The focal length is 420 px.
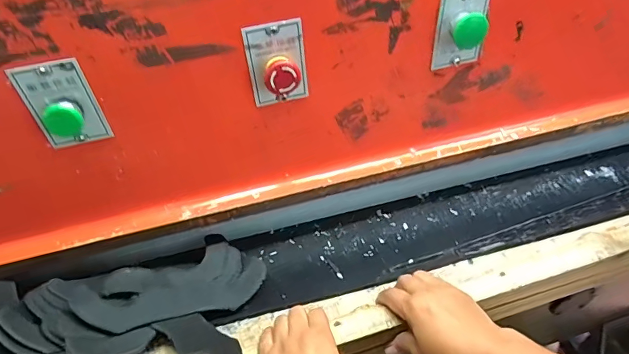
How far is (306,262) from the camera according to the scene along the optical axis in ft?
1.887

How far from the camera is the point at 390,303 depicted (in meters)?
0.451

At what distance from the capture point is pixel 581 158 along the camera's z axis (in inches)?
27.75

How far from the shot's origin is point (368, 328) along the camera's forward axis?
0.451m

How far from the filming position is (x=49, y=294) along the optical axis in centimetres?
48.6

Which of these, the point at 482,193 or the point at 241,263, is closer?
the point at 241,263

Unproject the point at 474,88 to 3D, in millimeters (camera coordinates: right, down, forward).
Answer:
(206, -113, 541)

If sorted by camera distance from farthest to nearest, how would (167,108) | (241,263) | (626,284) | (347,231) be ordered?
1. (626,284)
2. (347,231)
3. (241,263)
4. (167,108)

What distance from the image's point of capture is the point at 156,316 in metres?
0.485

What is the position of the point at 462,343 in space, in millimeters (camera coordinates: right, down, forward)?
(136, 154, 389)

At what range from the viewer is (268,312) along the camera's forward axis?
20.06 inches

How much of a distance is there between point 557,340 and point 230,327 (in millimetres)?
1427

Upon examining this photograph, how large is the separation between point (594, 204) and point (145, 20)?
24.41 inches

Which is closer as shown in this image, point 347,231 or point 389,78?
point 389,78

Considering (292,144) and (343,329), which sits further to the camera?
(292,144)

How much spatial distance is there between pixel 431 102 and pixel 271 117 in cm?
20.7

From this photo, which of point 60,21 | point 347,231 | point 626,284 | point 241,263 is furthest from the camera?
point 626,284

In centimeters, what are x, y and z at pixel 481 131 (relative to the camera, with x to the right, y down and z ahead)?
(23.5, -6.4, 59.4)

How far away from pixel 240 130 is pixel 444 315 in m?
0.296

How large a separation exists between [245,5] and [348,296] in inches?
13.92

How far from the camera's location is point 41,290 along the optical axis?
493 mm

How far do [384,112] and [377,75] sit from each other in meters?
0.054

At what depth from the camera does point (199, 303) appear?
50.3cm
